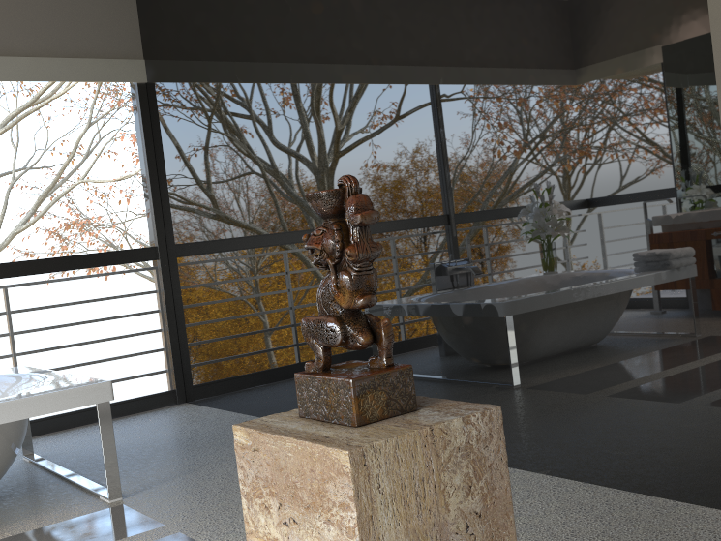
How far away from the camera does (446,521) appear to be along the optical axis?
1234mm

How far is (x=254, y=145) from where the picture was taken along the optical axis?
15.4 ft

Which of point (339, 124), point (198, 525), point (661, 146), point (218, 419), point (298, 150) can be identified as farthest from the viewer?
point (218, 419)

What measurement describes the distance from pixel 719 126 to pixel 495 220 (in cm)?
96

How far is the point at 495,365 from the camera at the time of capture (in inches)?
134

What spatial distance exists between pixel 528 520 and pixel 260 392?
244cm

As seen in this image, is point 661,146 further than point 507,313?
No

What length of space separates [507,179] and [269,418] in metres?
2.05

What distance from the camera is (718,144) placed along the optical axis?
2.57m

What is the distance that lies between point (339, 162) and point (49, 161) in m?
4.08

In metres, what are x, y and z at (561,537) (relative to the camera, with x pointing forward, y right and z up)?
(2.62, 0.61, -0.81)

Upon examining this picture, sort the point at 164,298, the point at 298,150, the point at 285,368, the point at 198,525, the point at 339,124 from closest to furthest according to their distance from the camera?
1. the point at 198,525
2. the point at 339,124
3. the point at 298,150
4. the point at 285,368
5. the point at 164,298

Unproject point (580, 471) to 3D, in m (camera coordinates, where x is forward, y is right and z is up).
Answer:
(3.14, 0.79, -0.73)

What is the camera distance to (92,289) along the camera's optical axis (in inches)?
287

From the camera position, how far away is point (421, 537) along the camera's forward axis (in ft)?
3.95

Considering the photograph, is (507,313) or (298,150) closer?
(507,313)

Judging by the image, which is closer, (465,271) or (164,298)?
(465,271)

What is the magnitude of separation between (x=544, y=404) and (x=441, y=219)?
0.86 metres

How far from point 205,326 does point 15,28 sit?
2.18 meters

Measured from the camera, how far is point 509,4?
314cm

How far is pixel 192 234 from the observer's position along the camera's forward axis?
17.9 feet

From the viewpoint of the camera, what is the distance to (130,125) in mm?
7931

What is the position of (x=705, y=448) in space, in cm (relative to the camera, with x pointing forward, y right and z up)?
(273, 108, -56)
